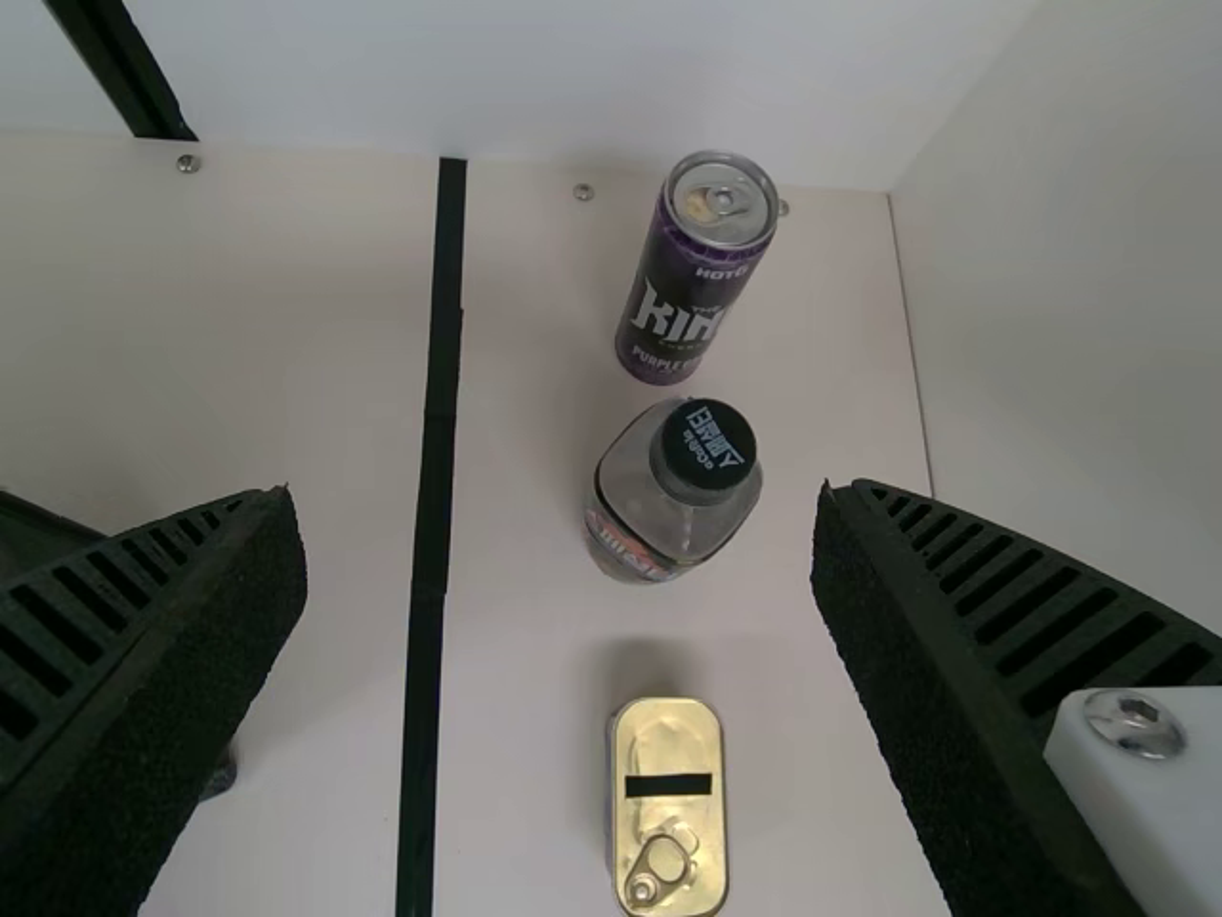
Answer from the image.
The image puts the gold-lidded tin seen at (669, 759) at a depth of 14 in.
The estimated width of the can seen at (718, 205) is 2 in.
